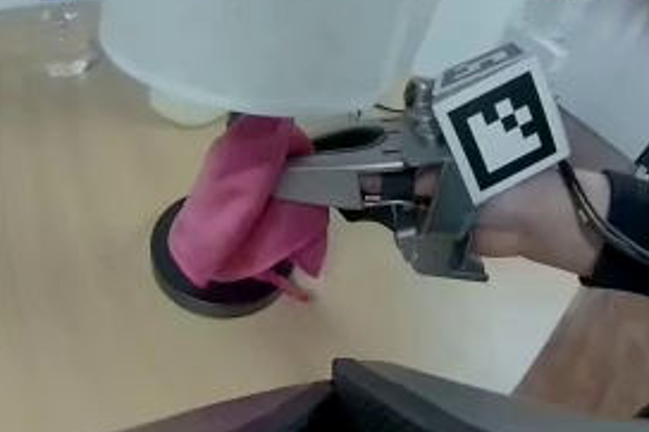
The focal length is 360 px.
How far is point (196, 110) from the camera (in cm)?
43.5
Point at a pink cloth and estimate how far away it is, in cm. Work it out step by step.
Location: (235, 230)
Edges: (189, 195), (328, 212)
Apparent span = sqrt((328 - 189)^2 + (212 - 195)^2) = 140 px
Real span ≈ 9.8 cm
Distance from the camera = focal length * real span / apparent span = 360 * 9.8 / 140 = 25.2 cm
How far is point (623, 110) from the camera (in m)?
3.605
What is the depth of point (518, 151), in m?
0.185
